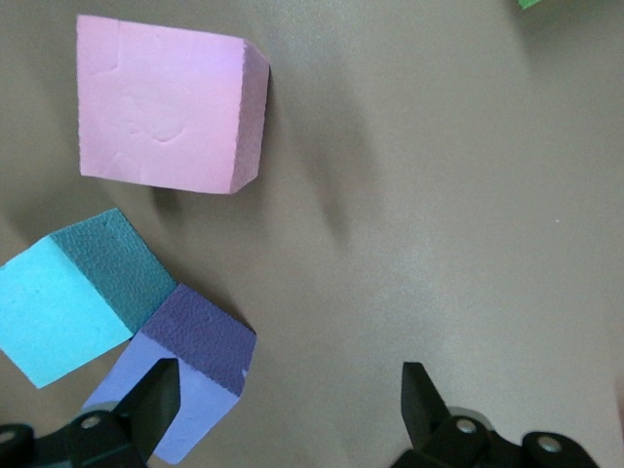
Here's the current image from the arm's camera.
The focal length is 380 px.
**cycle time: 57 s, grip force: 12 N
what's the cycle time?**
57 s

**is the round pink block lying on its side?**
The pink block isn't round, it's cube-shaped with flat faces.

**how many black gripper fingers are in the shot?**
There are two black gripper fingers.

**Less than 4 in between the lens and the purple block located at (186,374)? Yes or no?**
No.

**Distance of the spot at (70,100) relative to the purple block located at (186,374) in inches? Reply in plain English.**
Around 6.3 in.

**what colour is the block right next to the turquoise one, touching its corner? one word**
Purple

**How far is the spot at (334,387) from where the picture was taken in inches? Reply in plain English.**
It's 10.0 in away.

